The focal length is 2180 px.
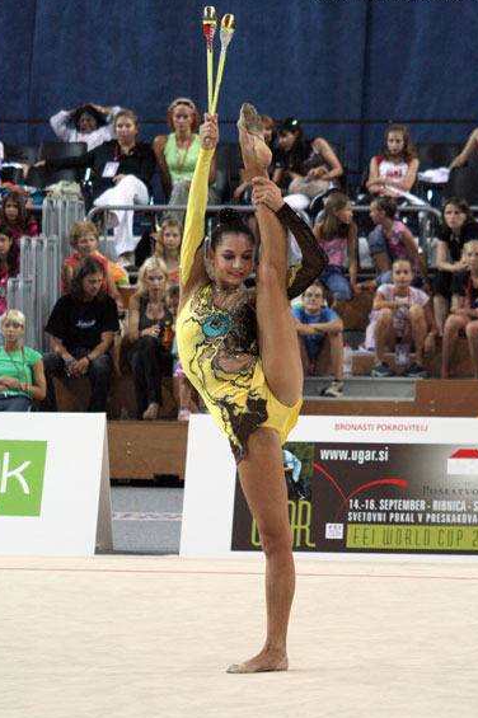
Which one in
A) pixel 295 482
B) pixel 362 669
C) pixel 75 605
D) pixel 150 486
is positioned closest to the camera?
pixel 362 669

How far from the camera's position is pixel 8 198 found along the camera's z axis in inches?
673

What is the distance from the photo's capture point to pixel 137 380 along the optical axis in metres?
15.8

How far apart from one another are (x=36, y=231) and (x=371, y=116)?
628 centimetres

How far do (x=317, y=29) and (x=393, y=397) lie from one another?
24.4 ft

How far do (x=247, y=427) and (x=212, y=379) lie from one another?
221 mm

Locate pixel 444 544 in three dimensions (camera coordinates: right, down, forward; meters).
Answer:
(1.01, 0.91, 10.71)

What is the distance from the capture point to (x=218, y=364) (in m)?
6.60

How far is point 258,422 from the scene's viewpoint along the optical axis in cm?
651

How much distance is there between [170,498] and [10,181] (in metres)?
6.89

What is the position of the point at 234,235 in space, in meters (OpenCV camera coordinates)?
(-0.01, -0.37, 6.62)

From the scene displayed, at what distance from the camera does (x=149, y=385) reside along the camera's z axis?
15.7m

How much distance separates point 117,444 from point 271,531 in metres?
8.61

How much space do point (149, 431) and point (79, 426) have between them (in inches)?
142

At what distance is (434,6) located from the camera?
2213 cm

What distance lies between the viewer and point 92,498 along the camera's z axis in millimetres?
11033

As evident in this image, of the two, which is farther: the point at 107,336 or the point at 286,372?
the point at 107,336

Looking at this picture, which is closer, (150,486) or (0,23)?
(150,486)

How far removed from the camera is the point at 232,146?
20245 millimetres

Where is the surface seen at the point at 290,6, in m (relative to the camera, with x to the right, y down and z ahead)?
(0.53, -3.62, 22.40)

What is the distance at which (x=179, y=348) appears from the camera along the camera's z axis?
6812 mm

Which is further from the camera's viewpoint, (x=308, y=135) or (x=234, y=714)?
(x=308, y=135)

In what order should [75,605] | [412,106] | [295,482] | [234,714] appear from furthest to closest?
[412,106] > [295,482] > [75,605] > [234,714]
